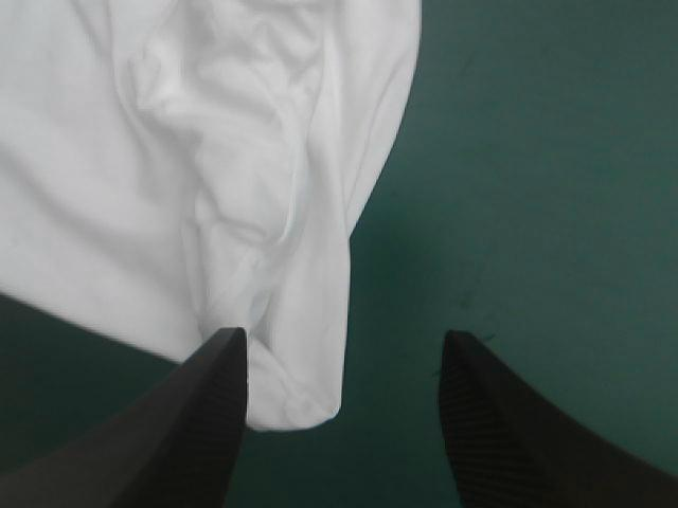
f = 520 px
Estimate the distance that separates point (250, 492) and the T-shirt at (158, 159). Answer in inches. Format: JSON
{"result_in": 7.3}
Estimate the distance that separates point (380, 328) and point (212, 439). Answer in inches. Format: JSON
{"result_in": 7.3}
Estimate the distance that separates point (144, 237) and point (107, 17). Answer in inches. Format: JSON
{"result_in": 4.6}
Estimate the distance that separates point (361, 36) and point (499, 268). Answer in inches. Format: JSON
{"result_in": 5.4}
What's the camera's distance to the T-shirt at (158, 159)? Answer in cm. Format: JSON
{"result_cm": 27.6}
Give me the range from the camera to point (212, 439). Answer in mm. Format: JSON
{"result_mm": 95}
